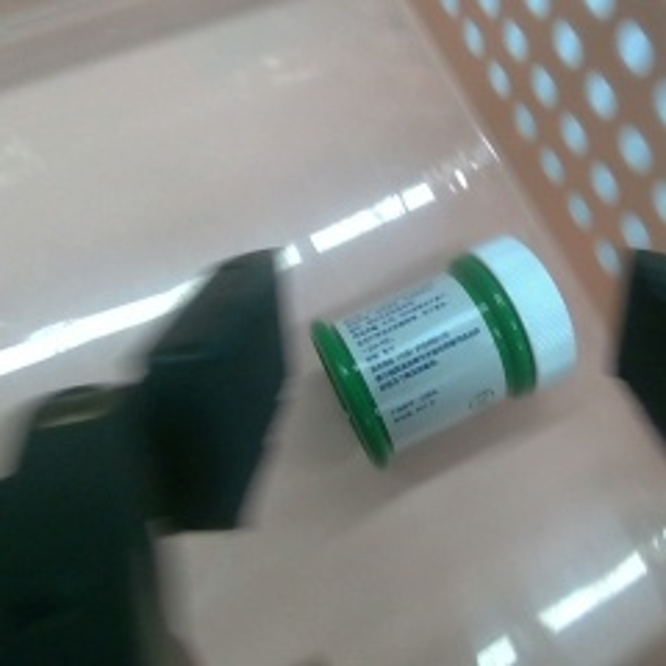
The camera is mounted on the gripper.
Input: What distance is the small bottle at pixel (464, 342) from the camera at, in centimetres? Number only.
Output: 14.4
Input: Planning a pinch grasp on the small bottle at pixel (464, 342): how wide is it, in centimetres? Number only.
Output: 3.5
Input: How long is the small bottle at pixel (464, 342) please, in centimetres? Number only.
Output: 6.0
